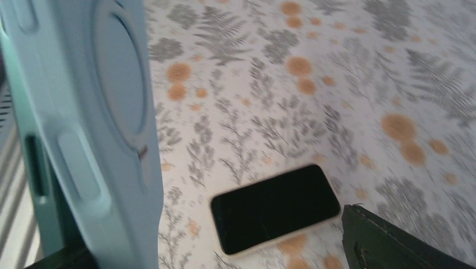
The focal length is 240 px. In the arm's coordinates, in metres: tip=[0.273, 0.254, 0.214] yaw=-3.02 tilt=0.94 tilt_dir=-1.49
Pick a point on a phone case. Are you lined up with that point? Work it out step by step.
Phone case: pixel (275, 241)
Where the gripper would land if it went straight down: (236, 251)
Gap right in the picture ~ 0.043 m
Gap up in the picture ~ 0.011 m
Picture right, in the arm's axes = (cos(yaw), sin(yaw)) = (cos(-3.02), sin(-3.02)) = (-0.993, -0.121)
Picture up, in the arm's axes = (-sin(yaw), cos(yaw)) = (0.121, -0.993)
Move = gap right * picture right + gap up * picture up = 0.043 * (-0.993, -0.121) + 0.011 * (0.121, -0.993) = (-0.041, -0.016) m
Goal = tip + move = (0.273, 0.254) + (-0.041, -0.016) = (0.232, 0.238) m
Distance to move = sqrt((-0.041)**2 + (-0.016)**2) = 0.044 m
Lined up (within 0.02 m)? 0.044 >= 0.02, so no
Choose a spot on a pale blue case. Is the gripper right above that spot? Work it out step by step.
Pale blue case: pixel (74, 40)
Where the gripper would land if it went straight down: (236, 251)
Gap right in the picture ~ -0.043 m
Gap up in the picture ~ 0.030 m
Picture right, in the arm's axes = (cos(yaw), sin(yaw)) = (cos(-3.02), sin(-3.02)) = (-0.993, -0.121)
Picture up, in the arm's axes = (-sin(yaw), cos(yaw)) = (0.121, -0.993)
Move = gap right * picture right + gap up * picture up = -0.043 * (-0.993, -0.121) + 0.030 * (0.121, -0.993) = (0.046, -0.025) m
Goal = tip + move = (0.273, 0.254) + (0.046, -0.025) = (0.319, 0.229) m
Distance to move = sqrt(0.046**2 + (-0.025)**2) = 0.052 m
Lined up (within 0.02 m)? 0.052 >= 0.02, so no
